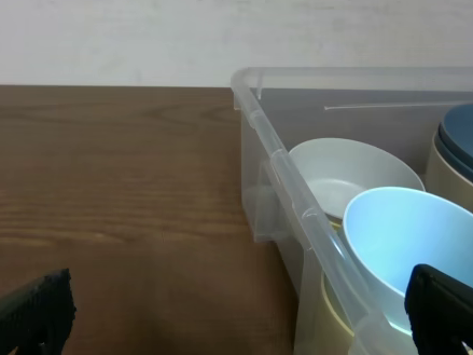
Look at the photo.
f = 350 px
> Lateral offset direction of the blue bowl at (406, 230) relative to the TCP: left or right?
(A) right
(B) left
A
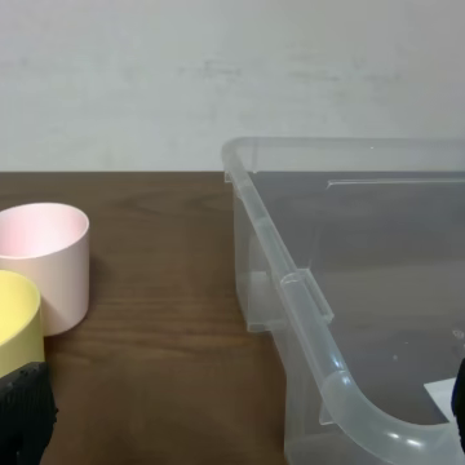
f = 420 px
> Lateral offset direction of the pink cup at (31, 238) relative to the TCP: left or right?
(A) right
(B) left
B
